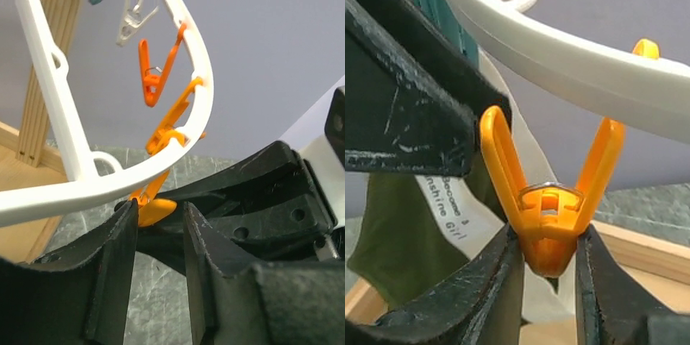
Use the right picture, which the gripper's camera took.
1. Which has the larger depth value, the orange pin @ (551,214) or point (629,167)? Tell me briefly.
Point (629,167) is deeper.
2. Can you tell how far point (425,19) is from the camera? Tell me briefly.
The camera is 13cm from point (425,19).
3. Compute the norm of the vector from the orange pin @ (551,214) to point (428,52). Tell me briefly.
5cm or so.
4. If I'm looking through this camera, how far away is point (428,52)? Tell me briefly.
Roughly 12cm.
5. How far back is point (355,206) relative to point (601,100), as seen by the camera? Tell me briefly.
Estimated 56cm.
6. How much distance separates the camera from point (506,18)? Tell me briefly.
About 10cm.
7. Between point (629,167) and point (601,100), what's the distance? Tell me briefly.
Just about 59cm.
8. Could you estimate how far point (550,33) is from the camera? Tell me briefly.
10cm.
